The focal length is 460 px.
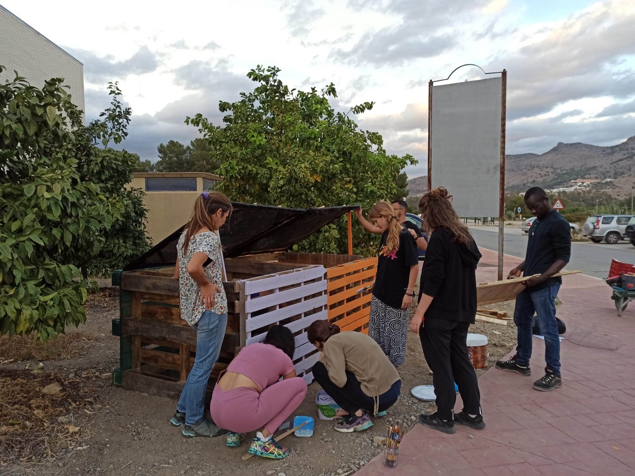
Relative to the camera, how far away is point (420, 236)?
16.2ft

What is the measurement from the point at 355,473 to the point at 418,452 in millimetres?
510

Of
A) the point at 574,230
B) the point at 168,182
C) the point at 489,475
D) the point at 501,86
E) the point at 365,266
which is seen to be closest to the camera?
the point at 489,475

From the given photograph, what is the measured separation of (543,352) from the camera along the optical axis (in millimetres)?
5383

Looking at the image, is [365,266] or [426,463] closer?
[426,463]

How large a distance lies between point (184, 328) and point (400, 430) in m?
1.85

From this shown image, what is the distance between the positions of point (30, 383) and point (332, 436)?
106 inches

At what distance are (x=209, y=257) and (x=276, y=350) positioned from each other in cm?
81

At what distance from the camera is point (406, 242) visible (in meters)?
3.97

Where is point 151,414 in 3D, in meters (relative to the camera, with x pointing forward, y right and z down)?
(3.66, -1.33, 1.41)

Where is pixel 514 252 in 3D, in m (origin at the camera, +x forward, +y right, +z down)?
(19.48, 8.39, 0.63)

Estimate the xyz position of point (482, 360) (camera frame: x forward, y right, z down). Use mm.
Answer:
(4855, 1750, 1296)

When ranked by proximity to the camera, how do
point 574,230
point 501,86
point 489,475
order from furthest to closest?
point 574,230 > point 501,86 > point 489,475

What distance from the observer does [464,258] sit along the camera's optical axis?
134 inches

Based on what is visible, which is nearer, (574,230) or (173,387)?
(173,387)

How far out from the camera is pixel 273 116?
24.4 ft

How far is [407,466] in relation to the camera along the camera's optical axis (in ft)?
9.75

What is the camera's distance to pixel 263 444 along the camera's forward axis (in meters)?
3.07

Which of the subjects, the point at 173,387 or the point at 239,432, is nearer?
the point at 239,432

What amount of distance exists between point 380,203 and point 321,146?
304cm

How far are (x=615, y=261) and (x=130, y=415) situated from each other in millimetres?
7840

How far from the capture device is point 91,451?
3131mm

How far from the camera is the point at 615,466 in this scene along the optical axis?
117 inches
